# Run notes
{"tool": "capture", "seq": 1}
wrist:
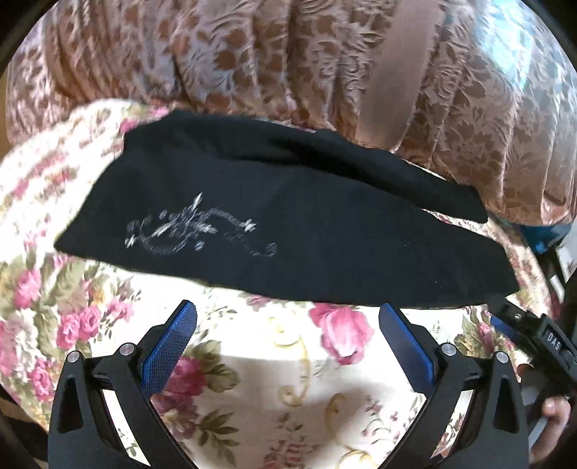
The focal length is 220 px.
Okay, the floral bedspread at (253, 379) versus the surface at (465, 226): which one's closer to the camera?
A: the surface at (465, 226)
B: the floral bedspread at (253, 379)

B: the floral bedspread at (253, 379)

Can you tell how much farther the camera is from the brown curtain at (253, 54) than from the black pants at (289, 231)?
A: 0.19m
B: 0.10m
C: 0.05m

B: 0.10m

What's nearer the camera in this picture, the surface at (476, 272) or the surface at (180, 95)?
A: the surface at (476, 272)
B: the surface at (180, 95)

A: the surface at (476, 272)

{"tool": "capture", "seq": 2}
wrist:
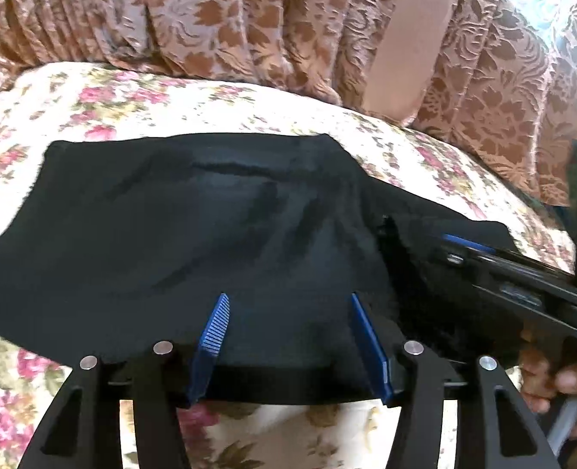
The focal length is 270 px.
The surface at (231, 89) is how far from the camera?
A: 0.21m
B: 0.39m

B: 0.39m

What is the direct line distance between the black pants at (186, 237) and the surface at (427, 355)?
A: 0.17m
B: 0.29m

A: 0.17m

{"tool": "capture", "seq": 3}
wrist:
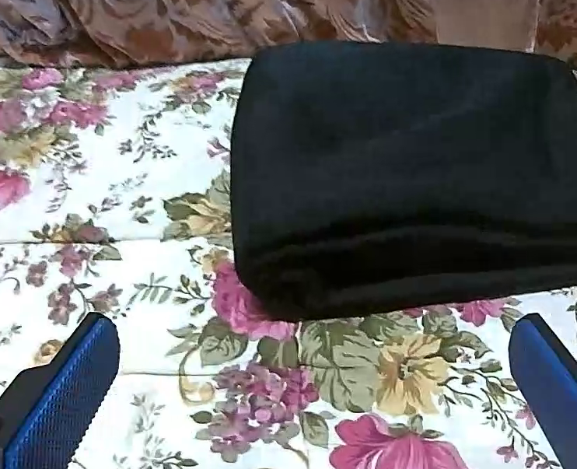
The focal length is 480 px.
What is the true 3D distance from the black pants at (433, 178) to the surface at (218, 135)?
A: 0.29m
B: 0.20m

B: 0.20m

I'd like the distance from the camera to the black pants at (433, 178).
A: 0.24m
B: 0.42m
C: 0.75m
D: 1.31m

A: 0.24m

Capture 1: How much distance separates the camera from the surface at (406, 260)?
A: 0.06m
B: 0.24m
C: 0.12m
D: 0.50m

B: 0.24m

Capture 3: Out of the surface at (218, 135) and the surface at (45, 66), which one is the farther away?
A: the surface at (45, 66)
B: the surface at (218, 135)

A: the surface at (45, 66)

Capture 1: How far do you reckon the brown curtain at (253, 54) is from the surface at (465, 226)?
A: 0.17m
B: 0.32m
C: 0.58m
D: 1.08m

C: 0.58m

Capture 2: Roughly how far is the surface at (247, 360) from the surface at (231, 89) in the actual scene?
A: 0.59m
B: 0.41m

B: 0.41m

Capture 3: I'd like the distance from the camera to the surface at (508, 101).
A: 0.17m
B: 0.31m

B: 0.31m

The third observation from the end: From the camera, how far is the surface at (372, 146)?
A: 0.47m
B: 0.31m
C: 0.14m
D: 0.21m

A: 0.47m

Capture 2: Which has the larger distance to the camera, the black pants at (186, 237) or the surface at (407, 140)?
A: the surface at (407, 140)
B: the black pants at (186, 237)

A: the surface at (407, 140)

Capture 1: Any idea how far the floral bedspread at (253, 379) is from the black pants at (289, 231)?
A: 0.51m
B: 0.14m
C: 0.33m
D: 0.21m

B: 0.14m

